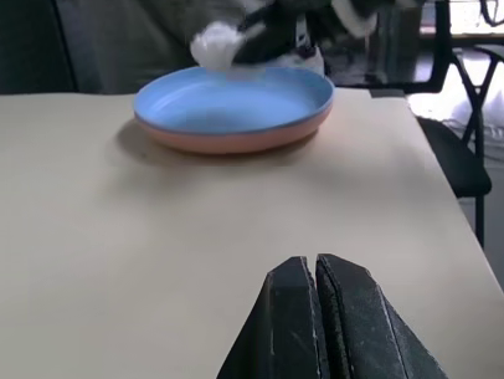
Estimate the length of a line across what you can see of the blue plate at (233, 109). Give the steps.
Actual size ~ 17.5 cm
Endpoints: (135, 109), (328, 109)
Size in the image = 328 - 135 = 193 px
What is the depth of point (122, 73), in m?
0.866
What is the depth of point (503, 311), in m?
0.254
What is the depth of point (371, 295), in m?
0.077
